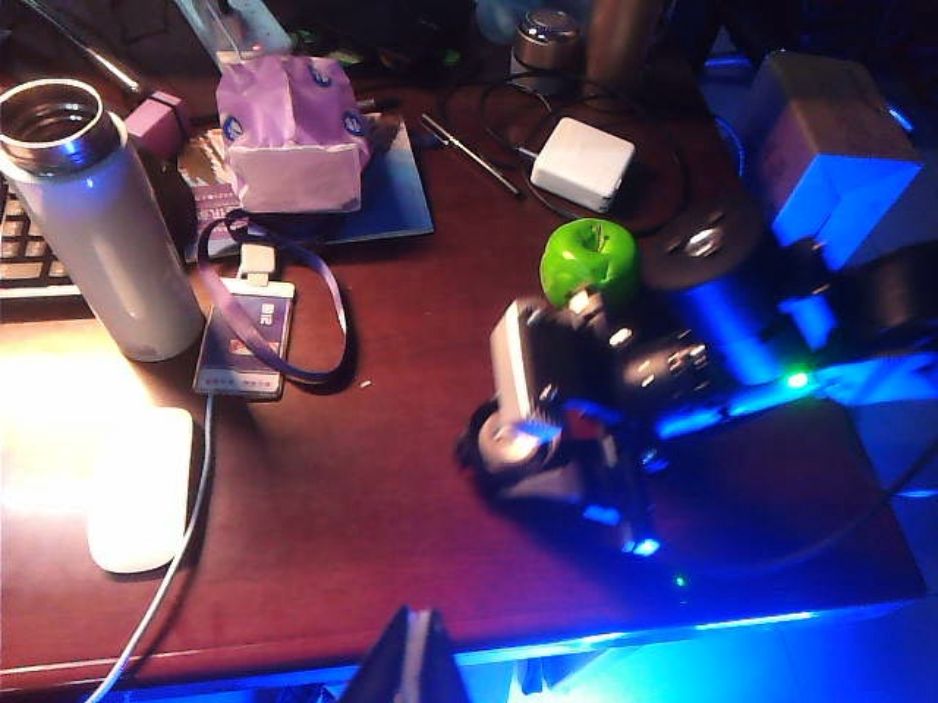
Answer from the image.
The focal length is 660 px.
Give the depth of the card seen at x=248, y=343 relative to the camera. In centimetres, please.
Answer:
The depth is 50.6 centimetres.
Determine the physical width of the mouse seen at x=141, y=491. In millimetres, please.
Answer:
I'd put it at 70 millimetres.
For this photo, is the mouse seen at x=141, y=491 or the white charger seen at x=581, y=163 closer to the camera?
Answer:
The mouse.
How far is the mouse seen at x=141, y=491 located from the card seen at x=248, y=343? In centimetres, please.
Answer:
Roughly 12.8 centimetres.
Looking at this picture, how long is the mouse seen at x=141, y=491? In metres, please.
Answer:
Probably 0.113 metres.
